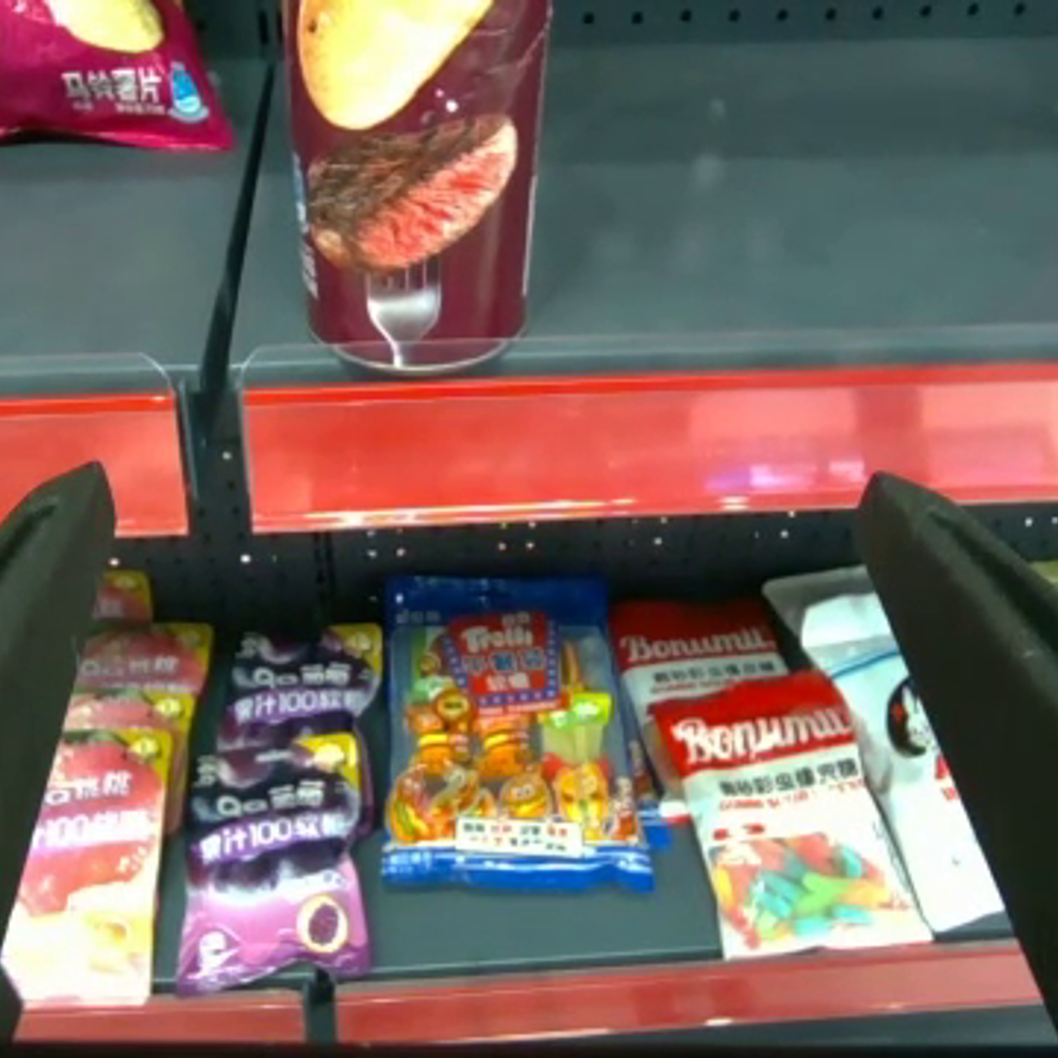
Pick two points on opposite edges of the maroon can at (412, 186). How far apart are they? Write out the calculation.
True size ≈ 6.0 cm
Edge pixels: (298, 186), (533, 186)
Apparent size = 533 − 298 = 235 px
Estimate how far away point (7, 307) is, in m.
0.297
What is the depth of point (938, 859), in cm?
59.4
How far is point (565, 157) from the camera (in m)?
0.391
